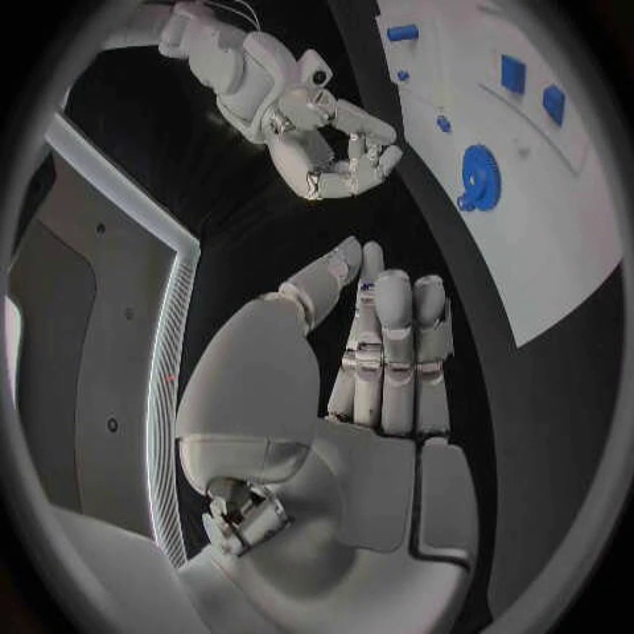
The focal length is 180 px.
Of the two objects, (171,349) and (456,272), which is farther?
(171,349)

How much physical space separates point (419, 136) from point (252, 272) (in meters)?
1.04

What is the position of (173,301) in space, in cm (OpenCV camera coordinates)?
(-122.2, -11.0, 120.0)

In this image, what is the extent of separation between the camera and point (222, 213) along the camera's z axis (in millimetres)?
1551

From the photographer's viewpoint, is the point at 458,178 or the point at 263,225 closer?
the point at 458,178

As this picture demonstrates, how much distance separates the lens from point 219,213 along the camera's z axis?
153.8cm

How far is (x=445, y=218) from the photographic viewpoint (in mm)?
279

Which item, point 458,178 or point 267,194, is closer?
point 458,178

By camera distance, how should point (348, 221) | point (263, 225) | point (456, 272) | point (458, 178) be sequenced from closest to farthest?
point (458, 178)
point (456, 272)
point (348, 221)
point (263, 225)

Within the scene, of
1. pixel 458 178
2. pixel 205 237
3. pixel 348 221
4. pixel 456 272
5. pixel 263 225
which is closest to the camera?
pixel 458 178

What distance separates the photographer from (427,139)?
0.685 feet

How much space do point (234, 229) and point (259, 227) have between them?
0.38 m

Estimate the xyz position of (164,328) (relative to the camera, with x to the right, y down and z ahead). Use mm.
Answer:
(-1220, 64, 1091)

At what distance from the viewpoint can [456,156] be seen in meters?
0.16

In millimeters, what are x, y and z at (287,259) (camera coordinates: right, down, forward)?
(-179, -263, 967)

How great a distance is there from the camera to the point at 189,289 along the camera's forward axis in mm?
1373

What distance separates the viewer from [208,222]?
156.9cm

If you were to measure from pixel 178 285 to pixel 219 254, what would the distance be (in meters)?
0.44

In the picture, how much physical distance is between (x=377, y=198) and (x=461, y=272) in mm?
708

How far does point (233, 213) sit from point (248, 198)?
0.21 metres

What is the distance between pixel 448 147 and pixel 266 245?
3.591 feet

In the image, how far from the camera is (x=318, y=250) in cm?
88.4

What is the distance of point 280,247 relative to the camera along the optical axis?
1026 millimetres
